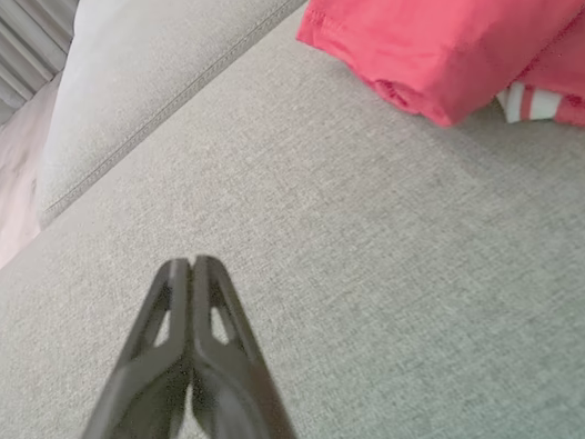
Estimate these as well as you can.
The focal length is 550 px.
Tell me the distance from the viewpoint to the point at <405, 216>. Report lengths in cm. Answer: 21.1 cm
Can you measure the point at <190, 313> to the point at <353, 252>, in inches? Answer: 5.1 in
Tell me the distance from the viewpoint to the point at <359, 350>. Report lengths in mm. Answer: 185 mm
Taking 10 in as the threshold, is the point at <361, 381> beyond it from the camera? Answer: No
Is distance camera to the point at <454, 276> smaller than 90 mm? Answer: No
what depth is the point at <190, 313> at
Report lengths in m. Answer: 0.088 m
